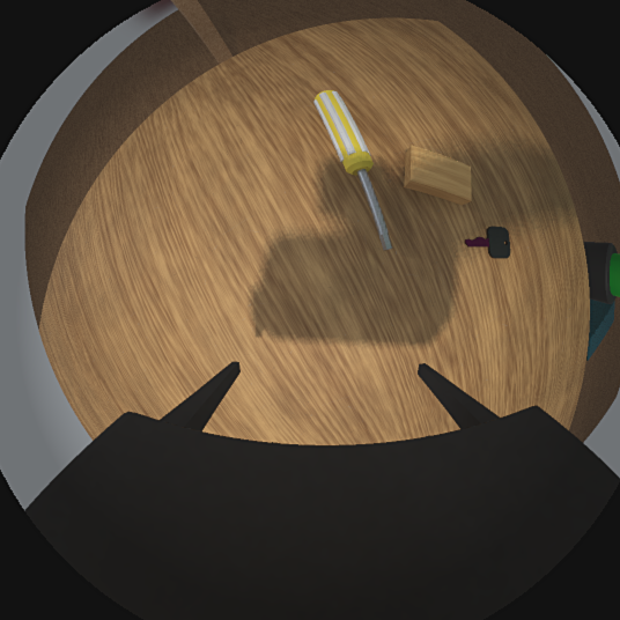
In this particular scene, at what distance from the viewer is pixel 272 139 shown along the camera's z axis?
12.6 centimetres

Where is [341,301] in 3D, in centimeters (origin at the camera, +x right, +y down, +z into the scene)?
(2.1, -0.6, 14.6)

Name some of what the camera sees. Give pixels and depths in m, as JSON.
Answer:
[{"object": "block", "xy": [437, 175], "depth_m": 0.105}, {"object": "screwdriver", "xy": [352, 152], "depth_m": 0.106}, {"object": "key", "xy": [493, 242], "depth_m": 0.120}]

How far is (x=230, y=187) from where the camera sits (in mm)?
136

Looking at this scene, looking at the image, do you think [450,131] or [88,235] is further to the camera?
[88,235]

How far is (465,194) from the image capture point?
4.14 inches

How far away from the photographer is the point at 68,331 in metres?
0.199

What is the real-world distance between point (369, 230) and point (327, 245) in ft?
0.098

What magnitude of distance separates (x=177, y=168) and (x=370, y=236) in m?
0.172

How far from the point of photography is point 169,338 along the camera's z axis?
16.8 centimetres

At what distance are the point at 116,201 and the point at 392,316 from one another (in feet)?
0.960

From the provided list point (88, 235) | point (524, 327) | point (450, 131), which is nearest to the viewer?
point (450, 131)

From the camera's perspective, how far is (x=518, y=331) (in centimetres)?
13.3

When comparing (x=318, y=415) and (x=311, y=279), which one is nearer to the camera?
(x=311, y=279)

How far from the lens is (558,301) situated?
11.9 cm

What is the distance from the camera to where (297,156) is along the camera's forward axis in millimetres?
127

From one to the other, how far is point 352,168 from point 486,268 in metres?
0.125

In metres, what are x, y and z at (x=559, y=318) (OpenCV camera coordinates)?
(0.270, 0.007, 0.122)
